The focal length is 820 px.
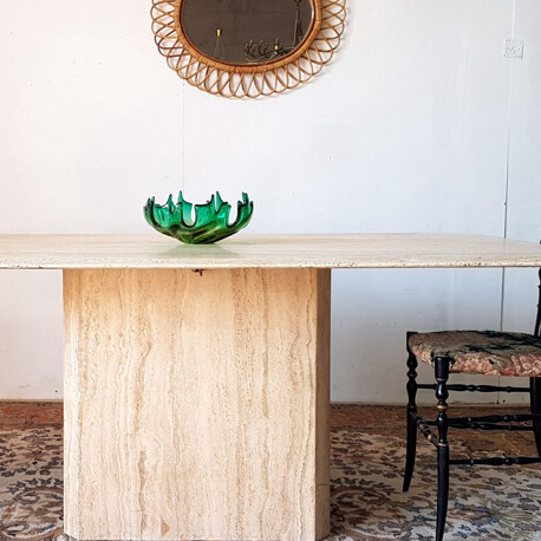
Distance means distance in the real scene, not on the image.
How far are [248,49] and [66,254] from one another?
1.96 metres

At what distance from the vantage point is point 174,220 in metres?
2.25

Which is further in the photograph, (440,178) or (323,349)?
(440,178)

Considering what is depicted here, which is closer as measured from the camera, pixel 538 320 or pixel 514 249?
pixel 514 249

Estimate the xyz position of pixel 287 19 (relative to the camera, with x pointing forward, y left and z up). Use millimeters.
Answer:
(3620, -73, 1106)

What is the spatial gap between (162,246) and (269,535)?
2.81 ft

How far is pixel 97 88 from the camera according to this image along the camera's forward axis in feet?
11.9

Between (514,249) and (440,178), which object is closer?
(514,249)

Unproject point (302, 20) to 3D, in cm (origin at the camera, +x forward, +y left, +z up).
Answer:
(363, -14, 110)

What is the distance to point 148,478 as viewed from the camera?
7.32 feet

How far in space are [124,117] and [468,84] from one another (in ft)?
5.07

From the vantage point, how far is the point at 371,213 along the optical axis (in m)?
3.78

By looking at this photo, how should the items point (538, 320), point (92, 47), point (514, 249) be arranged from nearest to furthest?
point (514, 249) < point (538, 320) < point (92, 47)

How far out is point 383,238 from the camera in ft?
8.52

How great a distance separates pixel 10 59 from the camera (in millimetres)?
3579

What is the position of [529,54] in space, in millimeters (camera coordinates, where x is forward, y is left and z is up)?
(3744, -1144, 958)

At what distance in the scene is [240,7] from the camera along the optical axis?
3.61 meters

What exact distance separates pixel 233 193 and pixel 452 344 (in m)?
1.57

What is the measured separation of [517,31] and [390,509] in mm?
2280

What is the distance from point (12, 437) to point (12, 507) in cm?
74

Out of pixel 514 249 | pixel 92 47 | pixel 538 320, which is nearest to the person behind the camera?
pixel 514 249

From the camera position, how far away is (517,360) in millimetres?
2321

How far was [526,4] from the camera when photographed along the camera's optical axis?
3724mm
